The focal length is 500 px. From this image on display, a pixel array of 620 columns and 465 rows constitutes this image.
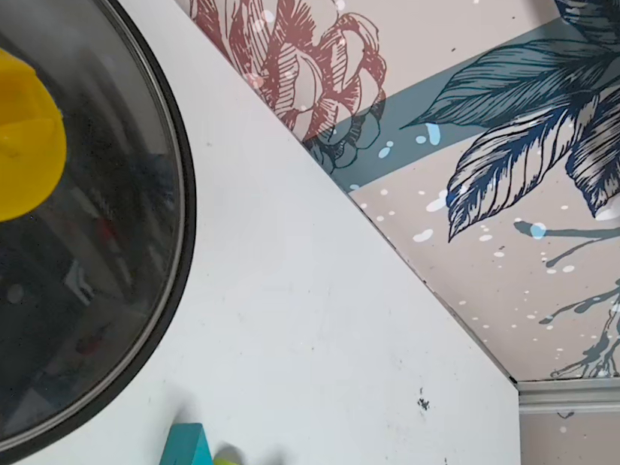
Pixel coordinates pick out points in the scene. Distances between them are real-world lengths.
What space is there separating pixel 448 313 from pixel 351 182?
0.251 meters

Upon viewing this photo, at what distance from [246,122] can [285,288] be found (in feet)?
0.461

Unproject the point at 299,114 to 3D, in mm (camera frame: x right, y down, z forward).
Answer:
(-11, -113, 515)

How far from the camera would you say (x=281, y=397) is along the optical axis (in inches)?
16.16

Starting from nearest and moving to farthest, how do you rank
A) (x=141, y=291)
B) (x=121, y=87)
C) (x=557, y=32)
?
(x=141, y=291) → (x=121, y=87) → (x=557, y=32)

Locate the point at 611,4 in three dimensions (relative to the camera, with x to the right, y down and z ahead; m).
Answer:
(0.230, -0.164, 0.386)

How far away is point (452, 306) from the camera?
0.765 metres

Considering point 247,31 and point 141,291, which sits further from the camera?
point 247,31

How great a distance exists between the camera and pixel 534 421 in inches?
35.58

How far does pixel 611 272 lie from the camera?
0.641 meters

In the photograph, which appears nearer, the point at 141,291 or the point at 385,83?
the point at 141,291

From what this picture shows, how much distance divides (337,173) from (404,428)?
273 millimetres

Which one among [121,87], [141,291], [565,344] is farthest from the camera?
[565,344]

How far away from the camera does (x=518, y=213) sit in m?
0.591

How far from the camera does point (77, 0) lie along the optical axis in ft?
0.633

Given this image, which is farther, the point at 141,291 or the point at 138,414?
the point at 138,414

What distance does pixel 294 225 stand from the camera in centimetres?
47.0

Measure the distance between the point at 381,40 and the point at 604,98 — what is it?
8.14 inches

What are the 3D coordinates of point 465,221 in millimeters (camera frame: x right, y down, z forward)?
(188, -13, 614)

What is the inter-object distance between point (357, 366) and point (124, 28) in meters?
0.384

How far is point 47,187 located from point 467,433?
2.165ft

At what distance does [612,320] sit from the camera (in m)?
0.721

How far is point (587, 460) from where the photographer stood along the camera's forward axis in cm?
82.0
